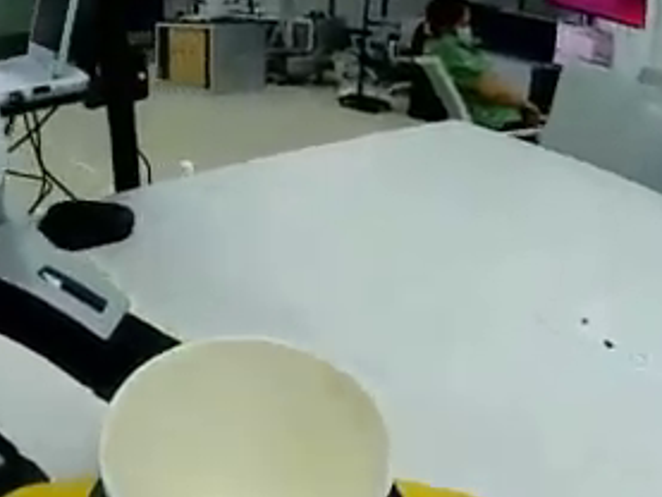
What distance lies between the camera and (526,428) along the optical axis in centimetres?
29.7

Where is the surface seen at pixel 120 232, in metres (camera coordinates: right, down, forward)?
(-0.202, -0.015, 0.457)

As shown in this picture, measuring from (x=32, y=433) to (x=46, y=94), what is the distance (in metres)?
0.290

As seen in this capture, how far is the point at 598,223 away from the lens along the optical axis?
639mm

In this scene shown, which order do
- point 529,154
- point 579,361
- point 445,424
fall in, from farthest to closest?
1. point 529,154
2. point 579,361
3. point 445,424

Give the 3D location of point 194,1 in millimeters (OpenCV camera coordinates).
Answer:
(-1390, -2706, 4866)

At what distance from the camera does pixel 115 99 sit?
0.549 metres

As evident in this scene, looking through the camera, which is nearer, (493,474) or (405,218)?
(493,474)

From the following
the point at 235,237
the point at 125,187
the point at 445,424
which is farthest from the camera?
the point at 125,187

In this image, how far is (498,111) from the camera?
6.543 ft

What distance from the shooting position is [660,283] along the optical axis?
50.0 centimetres

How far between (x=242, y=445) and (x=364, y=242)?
385mm

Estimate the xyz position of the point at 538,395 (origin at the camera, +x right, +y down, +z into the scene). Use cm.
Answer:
(15.0, 10.2, 32.6)

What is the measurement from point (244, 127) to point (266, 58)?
1517 mm

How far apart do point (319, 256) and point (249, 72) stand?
15.217ft

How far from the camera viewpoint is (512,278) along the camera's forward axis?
0.472 meters

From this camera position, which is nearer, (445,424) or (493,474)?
(493,474)

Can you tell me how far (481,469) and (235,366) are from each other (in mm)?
198

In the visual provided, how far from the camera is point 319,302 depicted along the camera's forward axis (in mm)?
405

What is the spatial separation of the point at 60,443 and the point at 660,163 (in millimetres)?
1014

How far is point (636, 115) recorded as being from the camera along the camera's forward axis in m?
0.845

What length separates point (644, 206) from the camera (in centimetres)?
73.8

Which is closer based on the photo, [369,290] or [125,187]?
[369,290]
